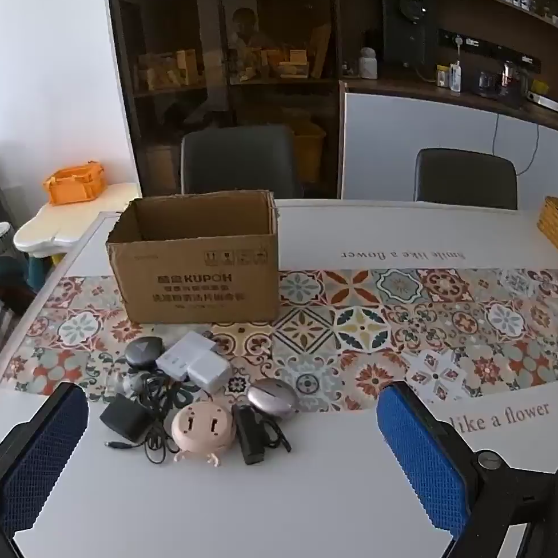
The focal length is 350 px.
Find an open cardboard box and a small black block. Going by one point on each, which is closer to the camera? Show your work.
Open cardboard box: pixel (196, 263), depth ≈ 46.6 cm
Small black block: pixel (247, 435), depth ≈ 35.7 cm
Depths: 35.7 < 46.6
Closer to the camera: small black block
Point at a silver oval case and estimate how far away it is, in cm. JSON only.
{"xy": [273, 396], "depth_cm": 39.1}
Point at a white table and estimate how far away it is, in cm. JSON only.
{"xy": [227, 549], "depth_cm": 27.8}
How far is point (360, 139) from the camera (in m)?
1.141
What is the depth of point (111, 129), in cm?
161.9
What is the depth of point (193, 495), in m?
0.329
